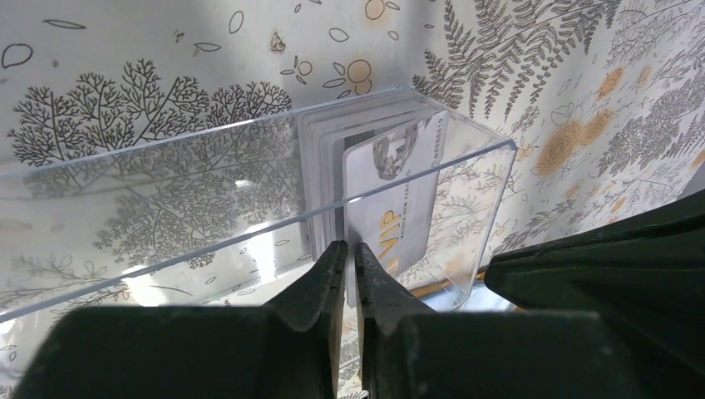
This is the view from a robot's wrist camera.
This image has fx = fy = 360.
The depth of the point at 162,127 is 5 inches.
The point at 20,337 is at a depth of 6 inches.
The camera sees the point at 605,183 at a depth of 14 inches.
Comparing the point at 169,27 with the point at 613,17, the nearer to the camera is the point at 169,27.
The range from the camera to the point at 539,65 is 8 inches.
